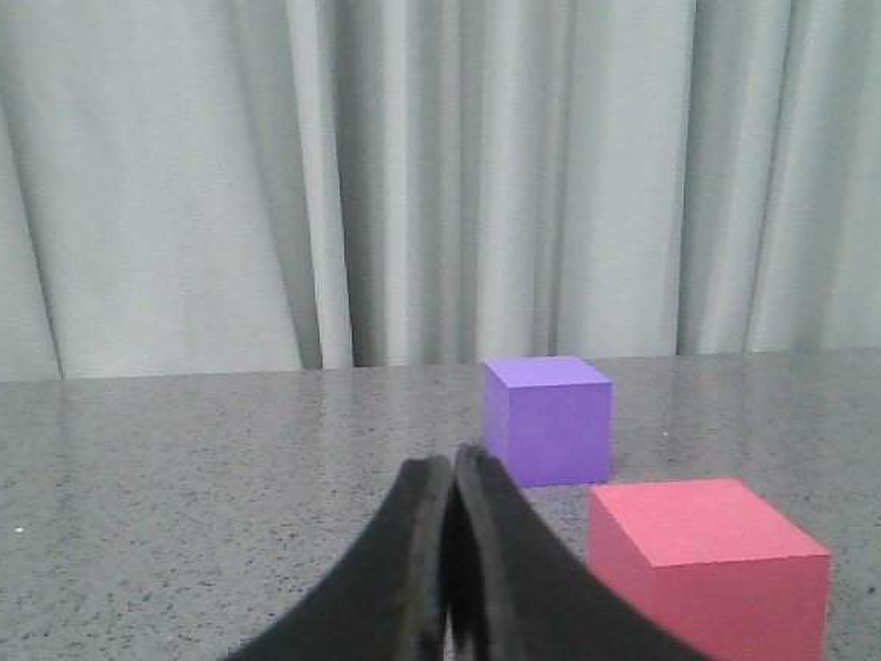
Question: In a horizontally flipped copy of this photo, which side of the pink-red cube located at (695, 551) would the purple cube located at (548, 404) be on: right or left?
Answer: right

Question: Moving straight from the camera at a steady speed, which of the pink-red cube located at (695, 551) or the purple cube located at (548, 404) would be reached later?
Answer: the purple cube

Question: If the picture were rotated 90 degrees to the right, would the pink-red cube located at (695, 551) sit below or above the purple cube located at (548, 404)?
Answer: below

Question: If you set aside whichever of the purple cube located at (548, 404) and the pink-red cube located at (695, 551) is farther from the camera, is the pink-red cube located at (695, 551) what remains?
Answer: yes

